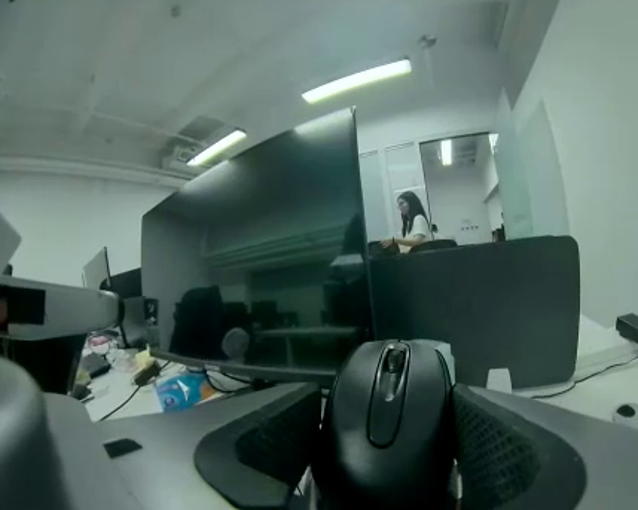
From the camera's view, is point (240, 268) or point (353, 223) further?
point (240, 268)

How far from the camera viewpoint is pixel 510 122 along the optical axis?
4.742 ft

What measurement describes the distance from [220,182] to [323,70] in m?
3.64

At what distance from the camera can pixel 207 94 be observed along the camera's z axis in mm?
3040

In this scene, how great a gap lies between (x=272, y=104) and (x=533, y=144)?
3900 mm

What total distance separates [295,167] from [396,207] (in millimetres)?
2792

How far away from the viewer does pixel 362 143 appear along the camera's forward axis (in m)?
3.06

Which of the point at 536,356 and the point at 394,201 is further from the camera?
the point at 394,201

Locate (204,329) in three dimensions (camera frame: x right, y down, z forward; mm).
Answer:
(-225, 137, 420)

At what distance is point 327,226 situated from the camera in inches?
11.50

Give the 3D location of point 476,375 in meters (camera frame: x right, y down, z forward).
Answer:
(0.237, 0.191, 0.264)

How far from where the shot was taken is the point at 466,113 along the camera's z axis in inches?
92.48

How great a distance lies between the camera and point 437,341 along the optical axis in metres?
0.28

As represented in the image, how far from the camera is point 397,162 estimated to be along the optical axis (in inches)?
111.15

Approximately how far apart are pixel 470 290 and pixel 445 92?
3.54 m

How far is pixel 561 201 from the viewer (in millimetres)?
1173

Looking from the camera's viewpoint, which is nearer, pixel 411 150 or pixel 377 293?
pixel 377 293

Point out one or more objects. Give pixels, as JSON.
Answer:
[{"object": "black mouse", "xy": [388, 464]}]
